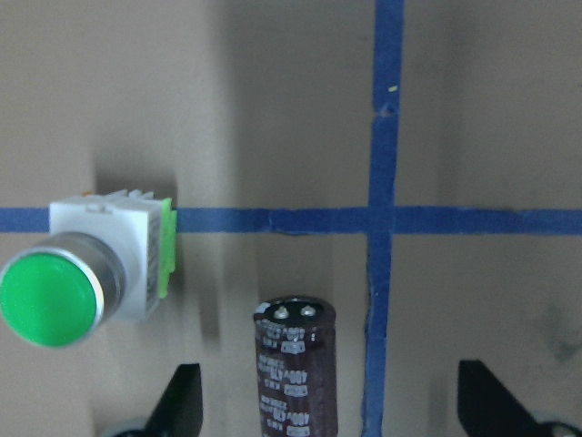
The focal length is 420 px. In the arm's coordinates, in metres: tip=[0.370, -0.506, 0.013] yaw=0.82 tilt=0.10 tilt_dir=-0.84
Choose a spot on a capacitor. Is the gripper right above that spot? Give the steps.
Capacitor: at (294, 325)
Where the gripper would land: (326, 371)
Gap right in the image ≈ -0.012 m
Gap up in the image ≈ 0.024 m
Image right, in the arm's axes = (cos(yaw), sin(yaw)) = (cos(0.82), sin(0.82)) = (0.682, 0.731)
Image up, in the arm's axes = (-sin(yaw), cos(yaw)) = (-0.731, 0.682)
Move = gap right × image right + gap up × image up = -0.012 × (0.682, 0.731) + 0.024 × (-0.731, 0.682) = (-0.026, 0.008) m
New position = tip + move = (0.370, -0.506) + (-0.026, 0.008) = (0.344, -0.498) m
Length of the move = √((-0.026)² + 0.008²) = 0.027 m
Lined up (within 0.02 m)? 0.027 ≥ 0.02, so no
